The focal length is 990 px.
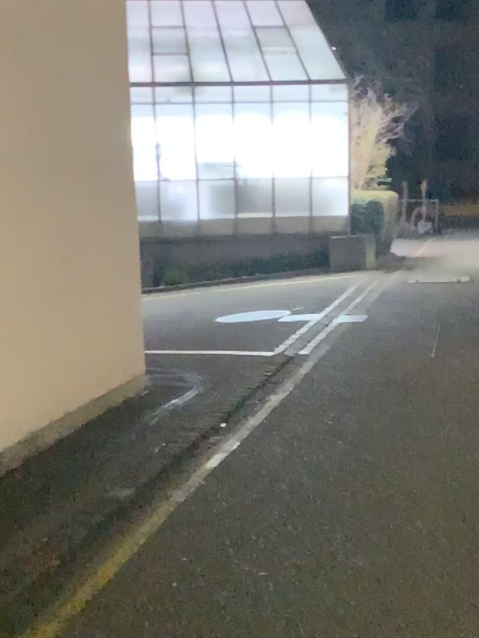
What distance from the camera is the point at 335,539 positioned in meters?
4.18

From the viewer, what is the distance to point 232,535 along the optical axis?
4.29 metres

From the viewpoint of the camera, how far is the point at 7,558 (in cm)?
409

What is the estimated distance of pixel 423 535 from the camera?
13.7ft

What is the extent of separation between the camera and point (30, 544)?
4240 millimetres

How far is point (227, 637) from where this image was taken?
3310mm
